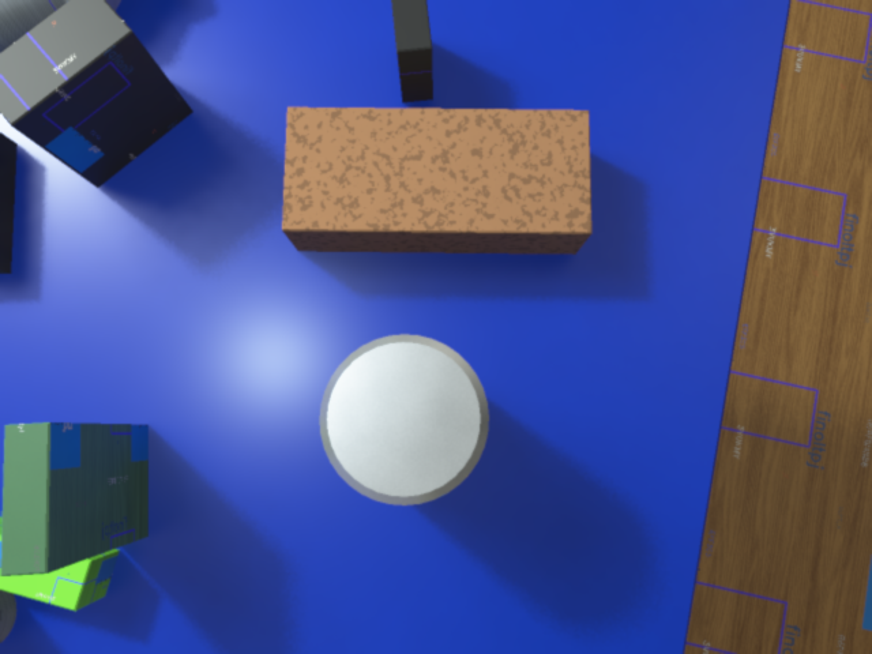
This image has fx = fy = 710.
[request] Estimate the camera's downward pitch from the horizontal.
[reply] about 82 degrees
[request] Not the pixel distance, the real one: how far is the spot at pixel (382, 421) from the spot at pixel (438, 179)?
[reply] about 0.148 m
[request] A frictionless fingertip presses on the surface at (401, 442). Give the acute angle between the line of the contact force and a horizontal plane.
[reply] about 90 degrees
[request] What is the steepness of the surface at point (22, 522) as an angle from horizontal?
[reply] about 0 degrees
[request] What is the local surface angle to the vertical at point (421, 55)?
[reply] about 2 degrees
